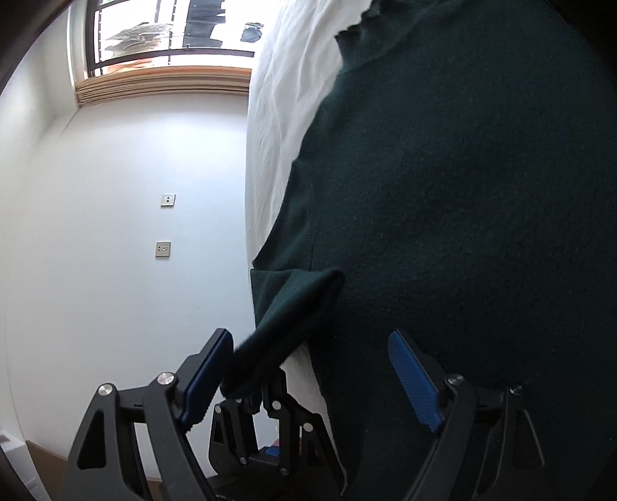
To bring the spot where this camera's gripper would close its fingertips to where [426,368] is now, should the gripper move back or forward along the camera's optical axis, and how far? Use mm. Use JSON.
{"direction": "back", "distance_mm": 57}

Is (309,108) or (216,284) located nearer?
(309,108)

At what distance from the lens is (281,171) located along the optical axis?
1.016ft

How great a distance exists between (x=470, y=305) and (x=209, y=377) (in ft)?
0.354

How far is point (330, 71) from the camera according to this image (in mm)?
173

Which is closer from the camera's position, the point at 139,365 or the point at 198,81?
the point at 139,365

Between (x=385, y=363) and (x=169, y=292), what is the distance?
1266mm

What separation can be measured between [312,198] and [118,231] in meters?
1.435

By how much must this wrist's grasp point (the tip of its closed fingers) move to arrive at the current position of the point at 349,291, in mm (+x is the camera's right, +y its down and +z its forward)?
(28, -19, 33)

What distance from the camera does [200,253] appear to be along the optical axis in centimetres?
125.1

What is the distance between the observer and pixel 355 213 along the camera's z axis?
155mm

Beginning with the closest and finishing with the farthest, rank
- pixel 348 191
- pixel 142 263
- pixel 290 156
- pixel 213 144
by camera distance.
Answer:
1. pixel 348 191
2. pixel 290 156
3. pixel 142 263
4. pixel 213 144

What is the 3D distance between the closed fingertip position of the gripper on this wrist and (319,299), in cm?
2.1

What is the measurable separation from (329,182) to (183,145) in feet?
5.835

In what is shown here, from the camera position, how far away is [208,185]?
4.647ft

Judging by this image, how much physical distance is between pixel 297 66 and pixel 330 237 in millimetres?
274

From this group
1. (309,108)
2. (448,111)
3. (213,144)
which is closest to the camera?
(448,111)

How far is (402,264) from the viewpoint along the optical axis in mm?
116

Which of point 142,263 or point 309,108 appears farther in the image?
point 142,263

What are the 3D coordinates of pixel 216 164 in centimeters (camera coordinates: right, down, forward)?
(-65.1, -72.3, 149.5)

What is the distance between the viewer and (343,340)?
168 millimetres

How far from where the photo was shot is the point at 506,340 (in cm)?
6.1

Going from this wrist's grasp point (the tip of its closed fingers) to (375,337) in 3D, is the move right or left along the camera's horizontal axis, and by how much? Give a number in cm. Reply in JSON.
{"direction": "right", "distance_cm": 4.0}

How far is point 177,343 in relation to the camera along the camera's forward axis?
105.1cm

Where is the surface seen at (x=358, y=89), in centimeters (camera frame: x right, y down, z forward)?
(3.8, -13.4, 14.1)

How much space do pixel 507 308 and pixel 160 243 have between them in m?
1.448

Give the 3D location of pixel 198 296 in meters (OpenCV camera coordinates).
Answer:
(-0.585, 0.159, 1.175)
